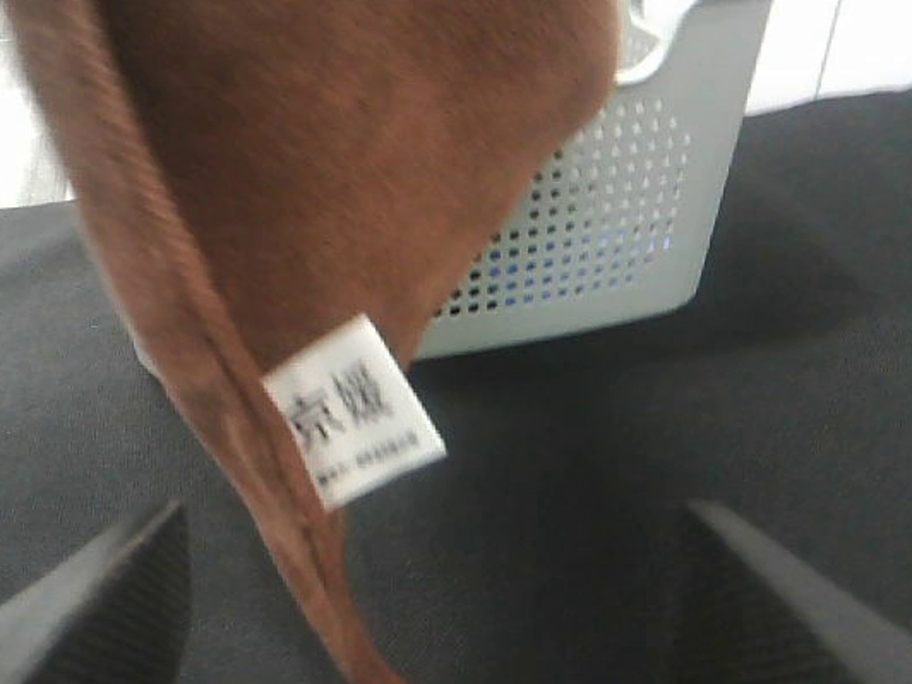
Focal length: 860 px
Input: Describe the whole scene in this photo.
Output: A brown cloth with a white label sewn to its edge hangs in the foreground, between two blurry dark gripper fingers at the lower corners. Behind it, a pale plastic basket with rows of small holes sits on a dark grey surface. The background at the top is bright and white.
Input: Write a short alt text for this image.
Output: A brown cloth with a white printed tag hangs in front of a pale perforated basket on a dark surface.
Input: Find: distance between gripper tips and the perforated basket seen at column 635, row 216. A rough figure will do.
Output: Around 329 millimeters
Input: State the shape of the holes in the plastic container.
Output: Small and round
